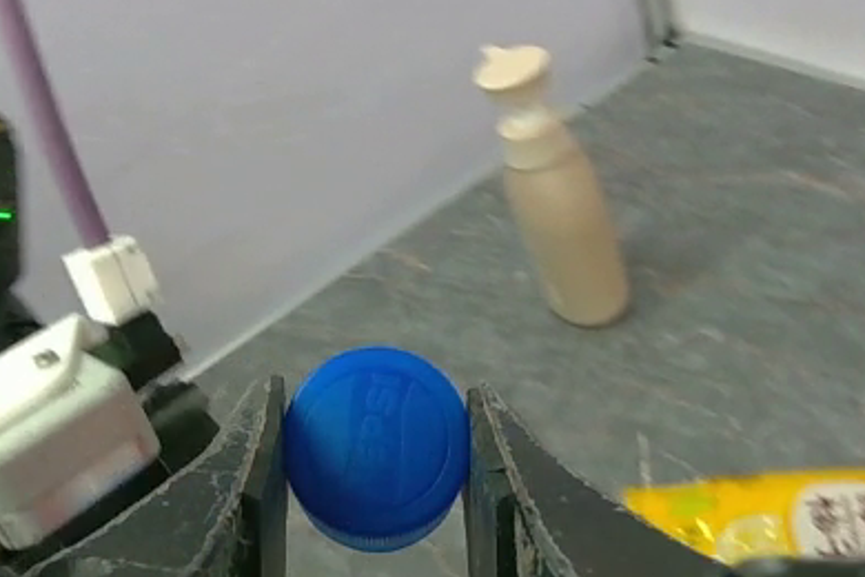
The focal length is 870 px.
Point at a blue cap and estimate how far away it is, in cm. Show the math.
Location: (375, 424)
Endpoints: (377, 349), (377, 551)
Size in pixels = 551 − 349 = 202 px
Actual size ≈ 3.0 cm
Depth = focal length × actual size / size in pixels = 870 × 3.0 / 202 = 12.9 cm
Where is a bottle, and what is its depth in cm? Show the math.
Location: (553, 185)
Endpoints: (502, 50), (601, 324)
Size in pixels = √((601 − 502)² + (324 − 50)²) = 291 px
Actual size ≈ 21.1 cm
Depth = focal length × actual size / size in pixels = 870 × 21.1 / 291 = 63.1 cm
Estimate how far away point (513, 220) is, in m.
0.781
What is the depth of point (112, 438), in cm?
20.6
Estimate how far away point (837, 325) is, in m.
0.567
